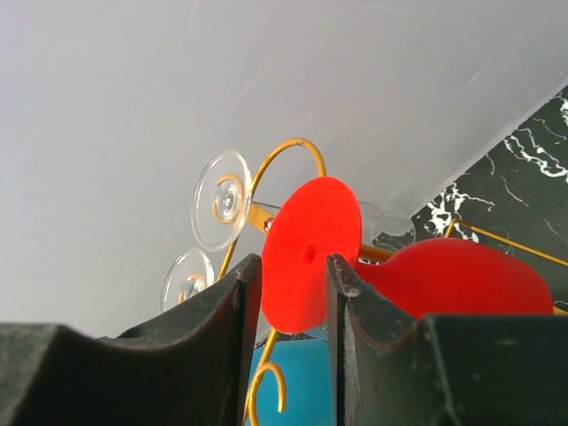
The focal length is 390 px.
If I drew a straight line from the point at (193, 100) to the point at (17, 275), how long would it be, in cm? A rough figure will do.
31 centimetres

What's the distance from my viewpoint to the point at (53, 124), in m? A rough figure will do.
0.34 metres

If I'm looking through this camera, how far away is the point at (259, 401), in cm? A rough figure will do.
32 centimetres

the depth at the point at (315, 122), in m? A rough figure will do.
0.39 metres

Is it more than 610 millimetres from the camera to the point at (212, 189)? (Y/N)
N

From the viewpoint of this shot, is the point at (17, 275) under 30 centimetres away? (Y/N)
N

